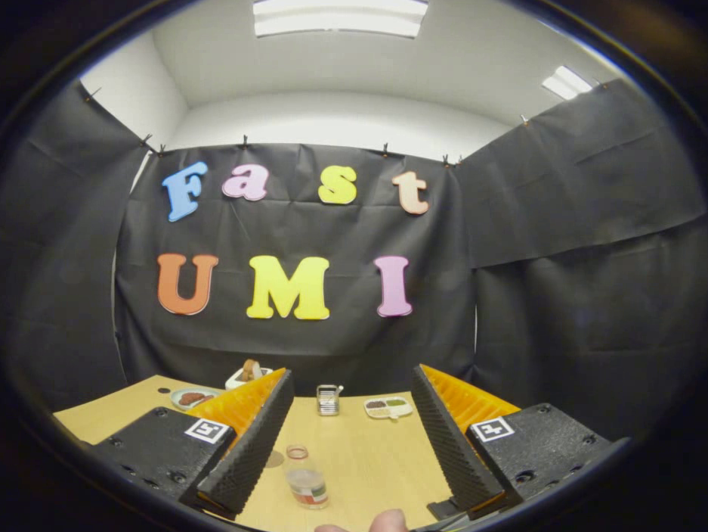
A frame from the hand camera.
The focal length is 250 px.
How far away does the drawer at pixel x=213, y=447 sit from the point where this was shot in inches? not in this picture
From the camera, how far is the point at x=234, y=418 in inches? 3.2
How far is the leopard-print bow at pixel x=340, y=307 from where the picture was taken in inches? no leopard-print bow visible
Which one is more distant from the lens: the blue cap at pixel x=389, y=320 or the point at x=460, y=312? can't see any blue cap
What's the spatial distance between the point at x=447, y=353 and the table at pixel x=360, y=455 in inches? 28.0
